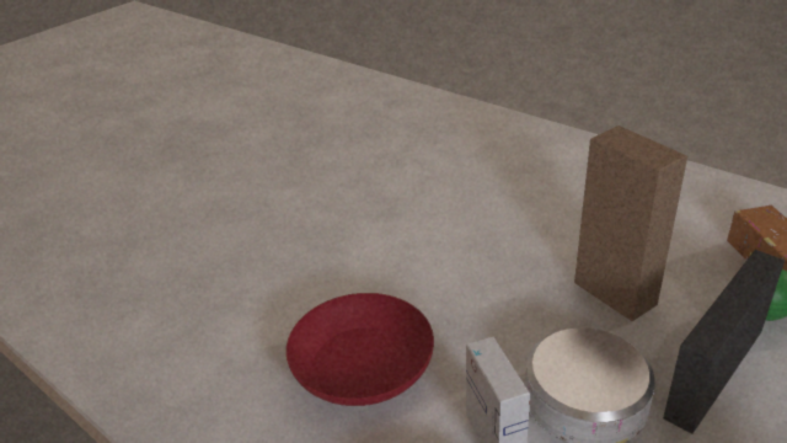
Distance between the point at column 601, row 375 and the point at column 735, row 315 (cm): 9.5
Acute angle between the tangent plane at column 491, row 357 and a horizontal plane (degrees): 0
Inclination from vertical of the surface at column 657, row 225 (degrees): 0
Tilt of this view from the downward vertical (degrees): 55
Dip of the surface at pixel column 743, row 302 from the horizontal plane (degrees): 1
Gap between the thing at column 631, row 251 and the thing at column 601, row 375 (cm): 5.2
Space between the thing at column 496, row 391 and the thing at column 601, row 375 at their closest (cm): 2.1
